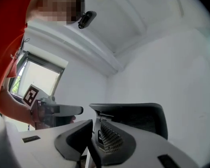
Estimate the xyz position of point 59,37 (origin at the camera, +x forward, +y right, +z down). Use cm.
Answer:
(78.8, -80.7, -89.6)

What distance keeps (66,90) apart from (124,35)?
2.189 metres

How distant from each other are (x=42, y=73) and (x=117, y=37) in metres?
2.272

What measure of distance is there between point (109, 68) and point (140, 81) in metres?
0.789

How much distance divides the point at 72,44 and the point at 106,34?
1.261 meters

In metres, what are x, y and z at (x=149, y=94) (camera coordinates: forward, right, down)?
(0.924, 0.766, 0.177)

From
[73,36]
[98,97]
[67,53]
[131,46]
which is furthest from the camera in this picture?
[131,46]

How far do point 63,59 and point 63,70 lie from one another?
0.942 feet

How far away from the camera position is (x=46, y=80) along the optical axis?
894 mm

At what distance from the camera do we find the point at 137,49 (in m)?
1.480

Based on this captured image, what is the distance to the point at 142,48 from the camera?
136.6 centimetres

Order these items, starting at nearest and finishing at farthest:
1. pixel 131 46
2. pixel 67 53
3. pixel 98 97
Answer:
1. pixel 67 53
2. pixel 98 97
3. pixel 131 46

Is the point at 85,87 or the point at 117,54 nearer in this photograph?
the point at 85,87

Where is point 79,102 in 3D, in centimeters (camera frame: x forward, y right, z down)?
(100.0, -45.3, 34.5)

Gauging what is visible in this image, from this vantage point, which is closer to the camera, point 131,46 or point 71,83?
point 71,83

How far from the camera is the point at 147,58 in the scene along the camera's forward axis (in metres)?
1.193

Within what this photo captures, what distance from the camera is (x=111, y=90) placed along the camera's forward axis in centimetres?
150.2

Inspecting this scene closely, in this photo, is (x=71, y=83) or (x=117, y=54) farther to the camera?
(x=117, y=54)

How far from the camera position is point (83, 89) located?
1127 mm

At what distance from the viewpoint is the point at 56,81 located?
40.07 inches

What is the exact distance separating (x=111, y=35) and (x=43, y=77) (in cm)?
217.4

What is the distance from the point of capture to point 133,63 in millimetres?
1400

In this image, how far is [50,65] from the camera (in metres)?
0.962
